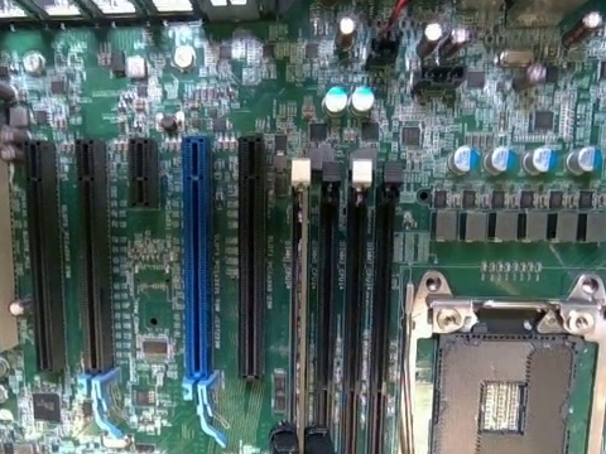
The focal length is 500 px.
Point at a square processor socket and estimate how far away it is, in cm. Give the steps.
Position in the image: (504, 386)
Edges: (434, 402), (565, 411)
Apparent span = √((565 − 434)² + (411 − 402)²) = 131 px
True span ≈ 4.9 cm
Distance from the camera = focal length × true span ÷ apparent span = 500 × 4.9 ÷ 131 = 18.7 cm
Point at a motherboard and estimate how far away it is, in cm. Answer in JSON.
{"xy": [347, 213], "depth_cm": 18.2}
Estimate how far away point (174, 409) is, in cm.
20.2
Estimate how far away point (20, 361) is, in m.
0.21
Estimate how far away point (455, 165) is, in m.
0.17
